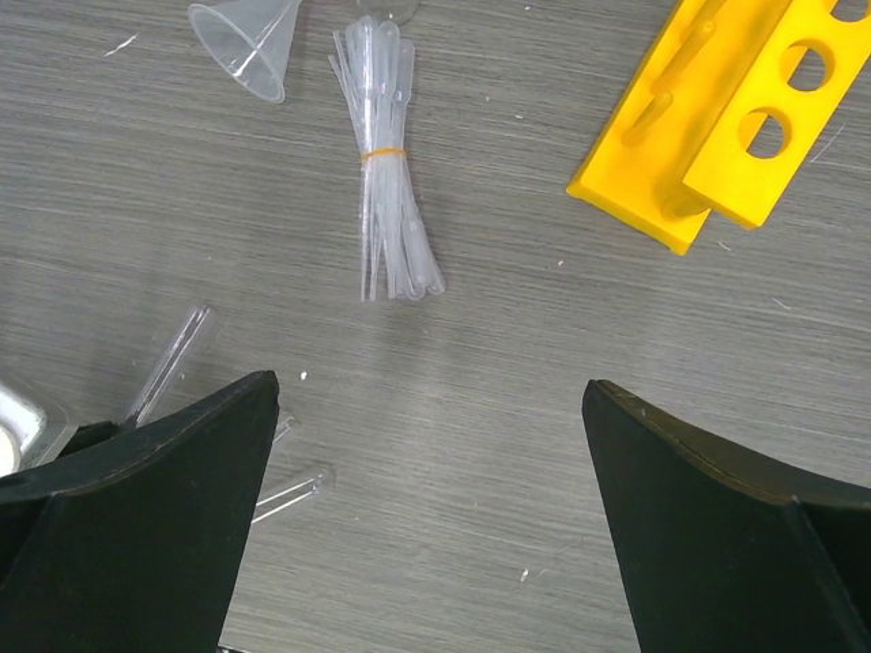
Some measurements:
The left/right gap between the gripper fingers and the yellow holed rack @ (x=670, y=162) measures 5 inches right.
The distance between the camera and the yellow holed rack @ (x=670, y=162) comes out to 12 inches.
